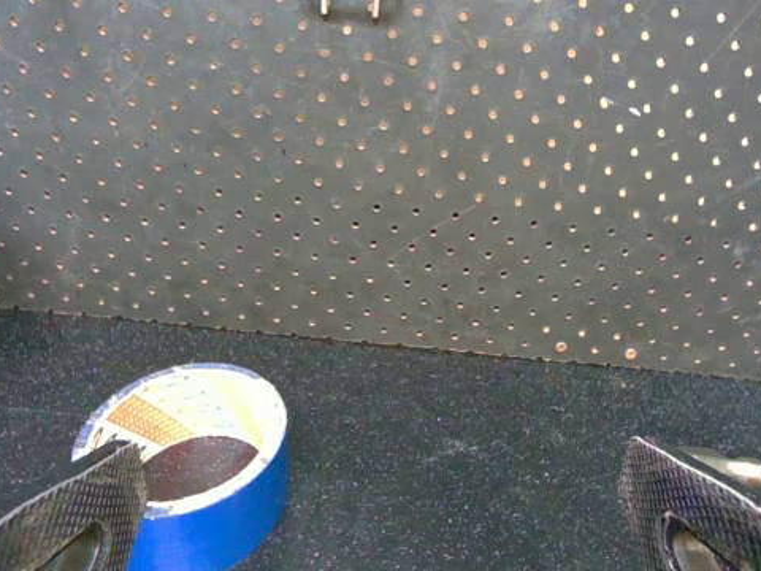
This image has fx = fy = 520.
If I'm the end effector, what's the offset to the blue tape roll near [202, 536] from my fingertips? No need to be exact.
8cm to the left, then 11cm down, then 6cm forward
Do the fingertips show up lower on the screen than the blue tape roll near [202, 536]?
no
